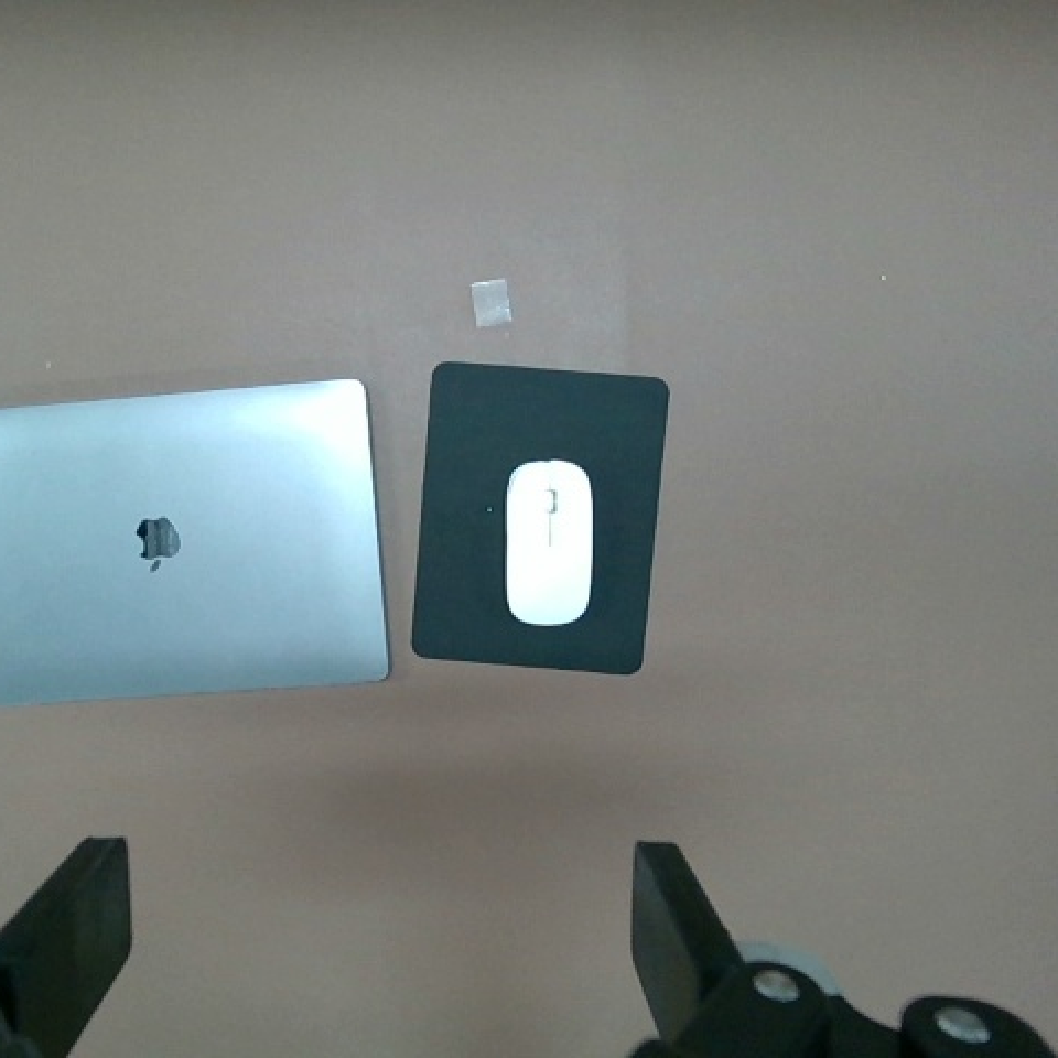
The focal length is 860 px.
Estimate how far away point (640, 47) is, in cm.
56.3
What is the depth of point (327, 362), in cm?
58.9
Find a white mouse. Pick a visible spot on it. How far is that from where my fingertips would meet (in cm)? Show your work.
Where the fingertips would meet: pixel (383, 861), depth ≈ 16.4 cm
White mouse: pixel (549, 490), depth ≈ 57.4 cm
Forward = object depth - fingertip depth = 57.4 - 16.4 = 41.0 cm
Right of the fingertips ≈ 8.6 cm
Down from the fingertips ≈ -9.5 cm
Distance = √(forward² + right² + down²) = √(41.0² + 8.6² + (-9.5)²) = 43.0 cm
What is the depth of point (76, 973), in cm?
12.8
